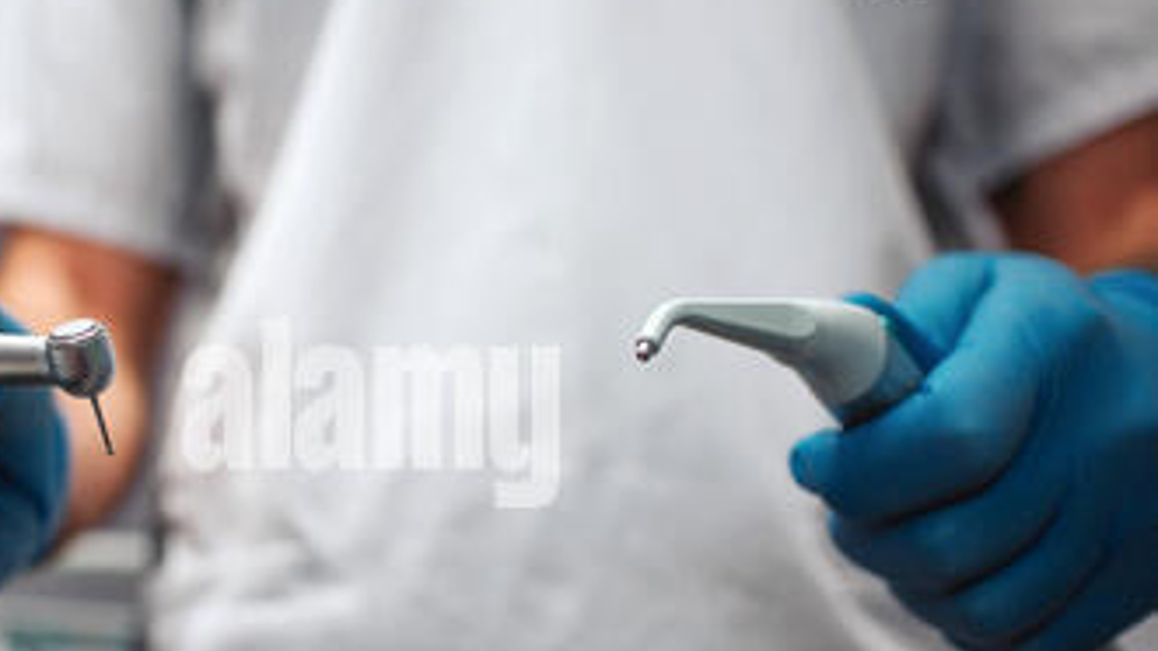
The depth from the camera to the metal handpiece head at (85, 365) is 17.1 inches.
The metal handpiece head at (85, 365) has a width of 0.6 inches.
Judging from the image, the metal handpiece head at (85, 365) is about 1.3 inches long.
